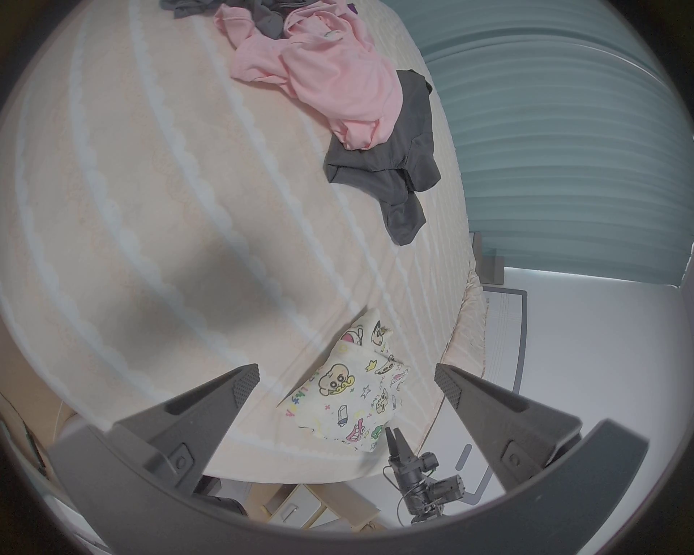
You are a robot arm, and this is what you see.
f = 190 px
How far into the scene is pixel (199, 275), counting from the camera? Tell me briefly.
The camera sees pixel (199, 275) at a depth of 13.7 centimeters.
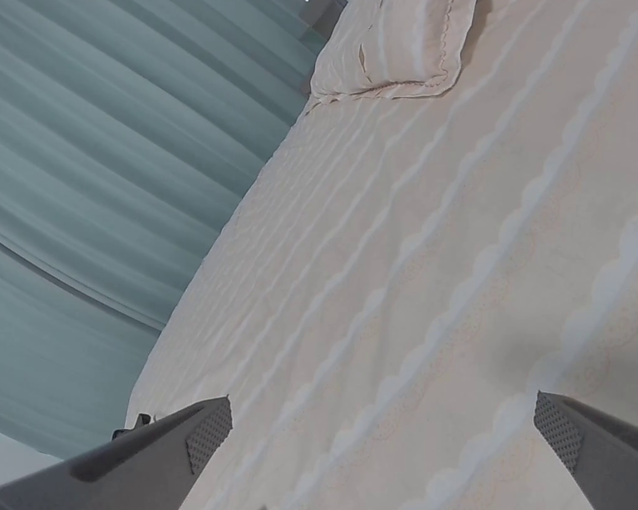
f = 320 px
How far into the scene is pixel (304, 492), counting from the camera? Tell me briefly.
The camera sees pixel (304, 492) at a depth of 23.5 centimeters.
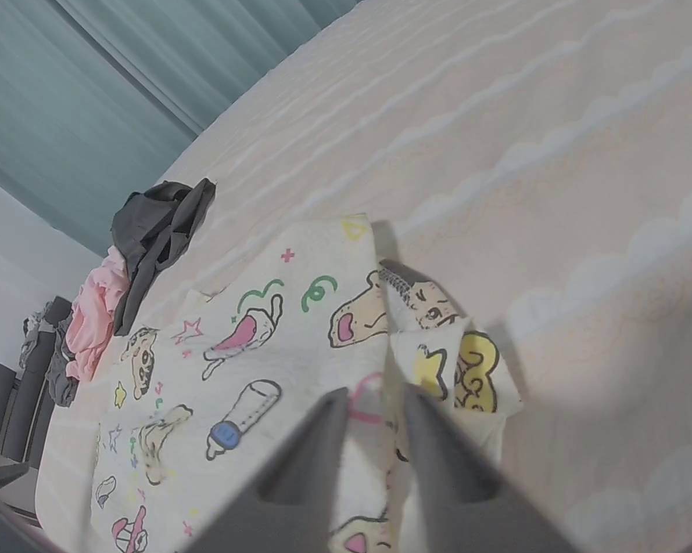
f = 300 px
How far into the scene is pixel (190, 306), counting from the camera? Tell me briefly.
The camera sees pixel (190, 306) at a depth of 24.9 centimeters.
